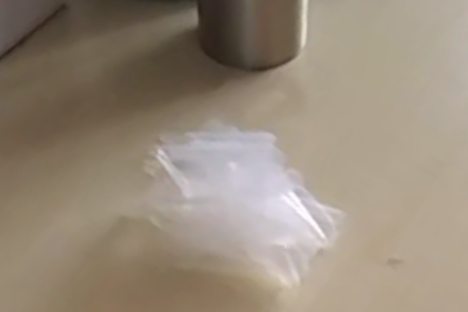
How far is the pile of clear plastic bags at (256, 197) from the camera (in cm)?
40.2
